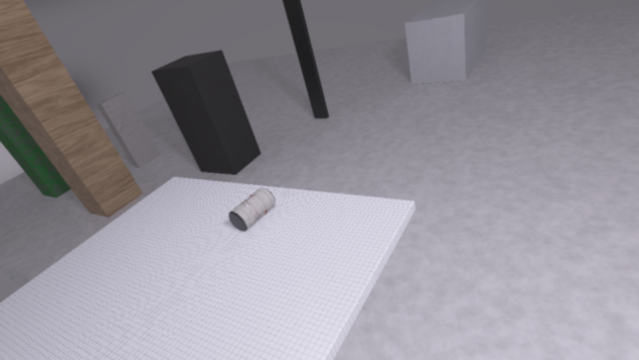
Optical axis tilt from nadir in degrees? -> 61°.
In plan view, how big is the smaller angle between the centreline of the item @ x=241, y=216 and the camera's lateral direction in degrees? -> 52°.
